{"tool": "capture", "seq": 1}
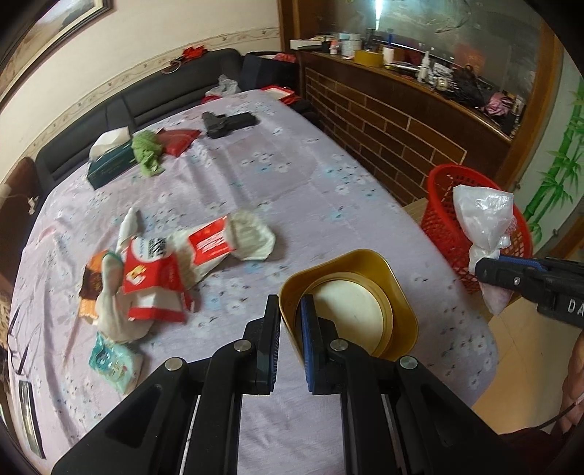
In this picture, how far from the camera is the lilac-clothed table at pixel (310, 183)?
Roughly 31.4 centimetres from the viewpoint.
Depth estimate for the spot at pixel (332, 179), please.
Its depth is about 31.4 centimetres.
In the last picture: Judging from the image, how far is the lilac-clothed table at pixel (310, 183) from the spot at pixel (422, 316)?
The distance is about 22.9 centimetres.
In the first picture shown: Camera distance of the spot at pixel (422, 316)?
Close to 19.3 centimetres.
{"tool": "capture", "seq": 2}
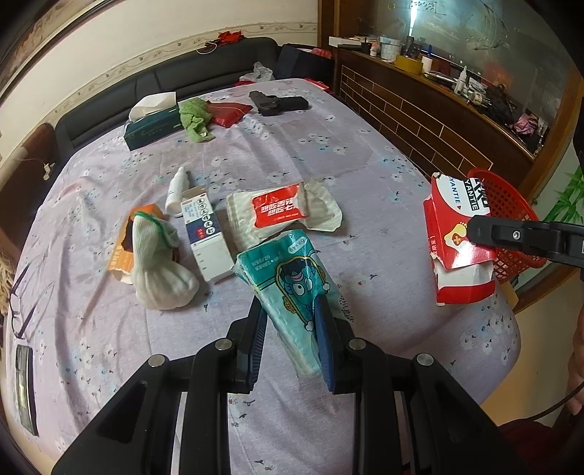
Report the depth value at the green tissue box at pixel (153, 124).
About 37.2 centimetres from the camera.
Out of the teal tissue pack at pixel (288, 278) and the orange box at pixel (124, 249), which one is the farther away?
The orange box is further.
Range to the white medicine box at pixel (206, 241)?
20.6 centimetres from the camera.
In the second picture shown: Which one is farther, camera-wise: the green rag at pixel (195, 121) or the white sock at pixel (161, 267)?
The green rag is farther.
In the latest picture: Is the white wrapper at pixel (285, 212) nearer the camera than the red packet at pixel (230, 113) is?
Yes
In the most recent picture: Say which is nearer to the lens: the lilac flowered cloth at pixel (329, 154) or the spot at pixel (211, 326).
The spot at pixel (211, 326) is the nearer one.
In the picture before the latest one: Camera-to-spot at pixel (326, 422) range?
Maybe 14.8 centimetres.
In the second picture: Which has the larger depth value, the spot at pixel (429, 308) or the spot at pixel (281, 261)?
Looks like the spot at pixel (429, 308).
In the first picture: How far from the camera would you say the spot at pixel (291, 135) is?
39.4 centimetres, roughly.
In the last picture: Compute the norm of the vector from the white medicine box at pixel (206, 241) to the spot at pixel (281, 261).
Roughly 11.8 centimetres in a straight line.
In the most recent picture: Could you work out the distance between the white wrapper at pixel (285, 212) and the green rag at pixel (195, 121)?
My estimate is 32.2 centimetres.
